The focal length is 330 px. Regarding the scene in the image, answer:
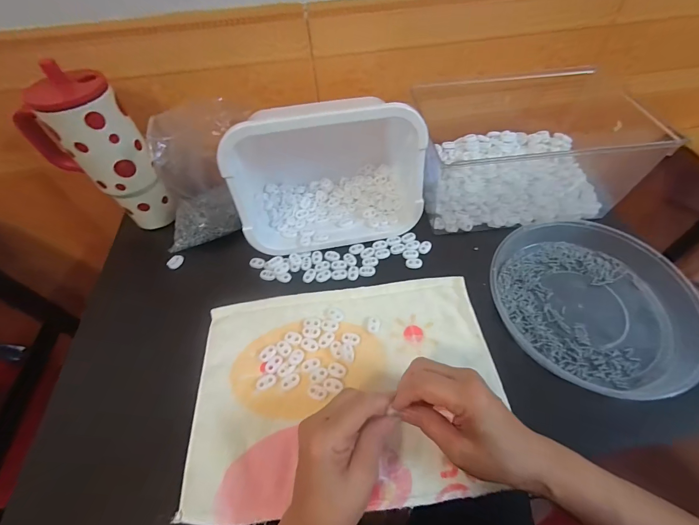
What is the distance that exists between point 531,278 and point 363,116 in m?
0.31

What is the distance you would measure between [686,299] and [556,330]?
0.16 meters

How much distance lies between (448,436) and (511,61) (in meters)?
0.54

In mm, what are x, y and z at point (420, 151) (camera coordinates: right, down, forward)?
(93, -144, 416)

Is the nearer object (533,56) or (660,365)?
(660,365)

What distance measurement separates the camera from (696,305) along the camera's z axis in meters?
0.37

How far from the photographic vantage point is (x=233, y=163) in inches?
15.38

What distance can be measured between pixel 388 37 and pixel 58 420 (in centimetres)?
72.5

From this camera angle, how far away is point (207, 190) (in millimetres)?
499

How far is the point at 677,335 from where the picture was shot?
0.38 meters

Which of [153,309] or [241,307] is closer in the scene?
[241,307]

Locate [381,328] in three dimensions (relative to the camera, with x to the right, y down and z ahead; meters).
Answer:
(0.040, 0.081, 0.408)

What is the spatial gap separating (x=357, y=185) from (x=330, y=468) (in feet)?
1.32

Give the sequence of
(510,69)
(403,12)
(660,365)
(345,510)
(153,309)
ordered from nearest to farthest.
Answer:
(345,510) → (660,365) → (403,12) → (510,69) → (153,309)

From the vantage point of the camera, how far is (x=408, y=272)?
0.47m

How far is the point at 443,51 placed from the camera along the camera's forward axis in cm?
48.9

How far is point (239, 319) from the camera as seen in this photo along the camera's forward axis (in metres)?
0.43

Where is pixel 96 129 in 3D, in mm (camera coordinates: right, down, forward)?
(-303, -160, 403)

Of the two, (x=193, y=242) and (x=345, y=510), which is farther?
(x=193, y=242)

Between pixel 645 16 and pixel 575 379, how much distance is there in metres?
0.54

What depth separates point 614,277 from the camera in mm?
429

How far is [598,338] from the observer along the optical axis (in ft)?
1.27

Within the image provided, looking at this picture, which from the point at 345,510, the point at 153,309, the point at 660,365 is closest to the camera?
the point at 345,510
